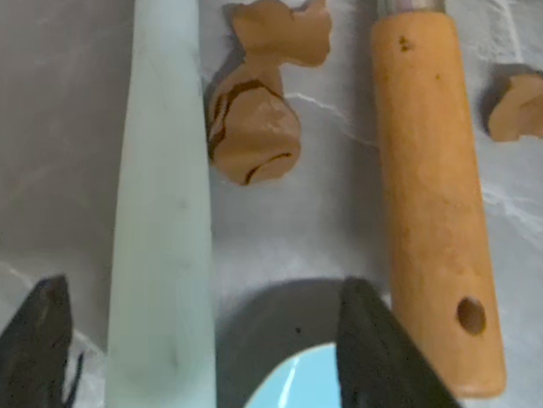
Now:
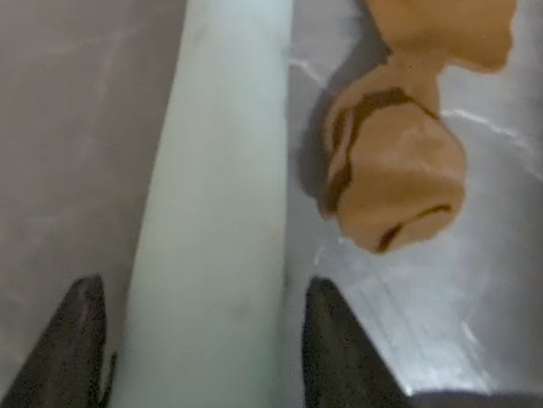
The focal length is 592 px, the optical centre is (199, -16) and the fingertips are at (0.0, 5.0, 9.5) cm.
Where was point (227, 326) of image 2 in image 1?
[176, 213]
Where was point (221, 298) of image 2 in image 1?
[172, 198]
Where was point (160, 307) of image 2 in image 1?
[135, 205]
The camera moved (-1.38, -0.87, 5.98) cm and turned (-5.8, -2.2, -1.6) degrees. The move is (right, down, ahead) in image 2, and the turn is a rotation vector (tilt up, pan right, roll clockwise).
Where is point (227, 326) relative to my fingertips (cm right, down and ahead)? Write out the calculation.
Match in image 1: (176, 213)
Lens distortion: small
Without the rotation = (176, 213) rotated by (5.8, 2.2, 1.6) degrees = (194, 146)
Parallax in y = 146 - 326 = -180 px
Pixels from centre = 146 - (-16) = 162 px
Depth = (focal length * move down - pixels from centre * move ahead) / parallax = (592 * (-0.87) - 162 * 5.98) / (-180) = (-515.04 - 968.76) / (-180) = -1483.8 / (-180) = 8.2 cm
Right of the camera: about 0.4 cm
Down from the camera: about 4.5 cm
Offset = (right, down, depth) - fingertips = (0.4, 4.5, 8.2) - (0.0, 5.0, 9.5) = (0.4, -0.5, -1.3) cm
Between the fingers? maybe
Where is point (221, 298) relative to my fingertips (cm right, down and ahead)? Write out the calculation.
Match in image 1: (172, 198)
Lens distortion: small
Without the rotation = (172, 198) rotated by (5.8, 2.2, 1.6) degrees = (190, 132)
Parallax in y = 132 - 298 = -166 px
Pixels from centre = 132 - (-16) = 148 px
Depth = (focal length * move down - pixels from centre * move ahead) / parallax = (592 * (-0.87) - 148 * 5.98) / (-166) = (-515.04 - 885.04) / (-166) = -1400.08 / (-166) = 8.4 cm
Right of the camera: about 0.3 cm
Down from the camera: about 4.2 cm
Offset = (right, down, depth) - fingertips = (0.3, 4.2, 8.4) - (0.0, 5.0, 9.5) = (0.3, -0.8, -1.1) cm
Between the fingers? maybe
